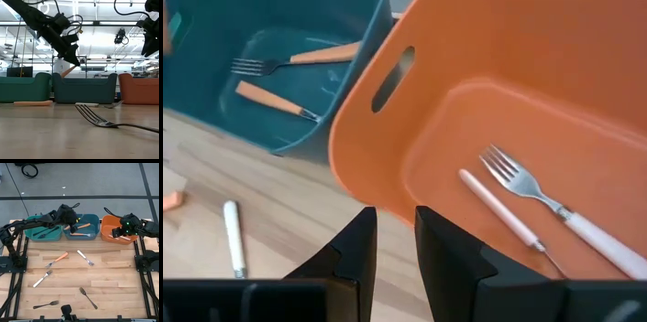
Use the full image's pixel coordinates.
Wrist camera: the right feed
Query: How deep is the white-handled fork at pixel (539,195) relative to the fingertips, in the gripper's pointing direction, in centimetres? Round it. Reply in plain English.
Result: Ignoring sideways offset, the white-handled fork at pixel (539,195) is ahead of the fingertips along the gripper's pointing direction by 14 cm.
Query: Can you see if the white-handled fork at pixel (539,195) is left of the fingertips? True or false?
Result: false
